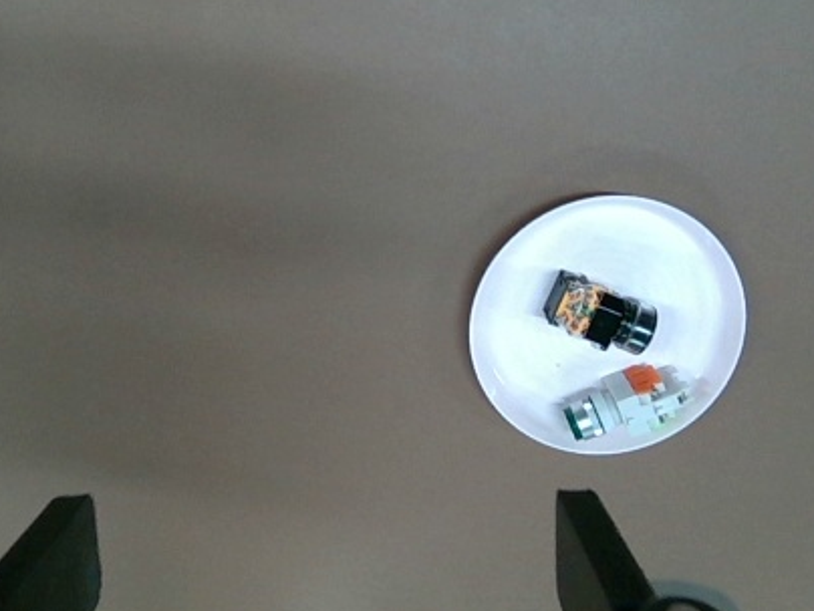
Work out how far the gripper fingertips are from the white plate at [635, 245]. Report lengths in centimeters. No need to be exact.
roughly 40 cm
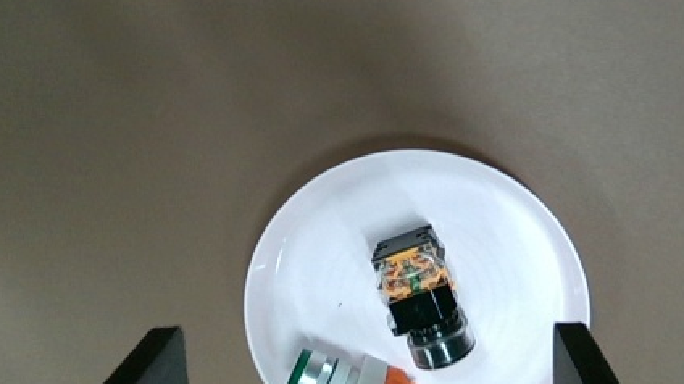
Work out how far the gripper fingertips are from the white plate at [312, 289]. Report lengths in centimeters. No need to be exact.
roughly 19 cm
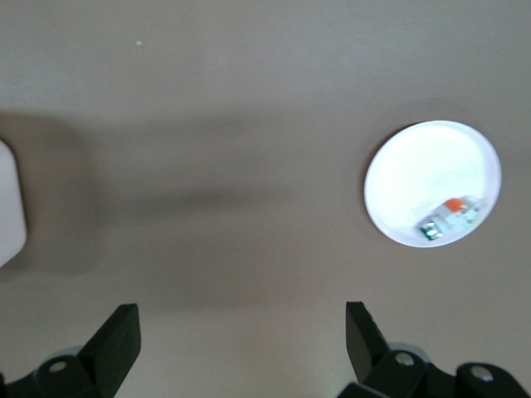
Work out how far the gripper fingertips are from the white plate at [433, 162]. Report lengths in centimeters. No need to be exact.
roughly 42 cm
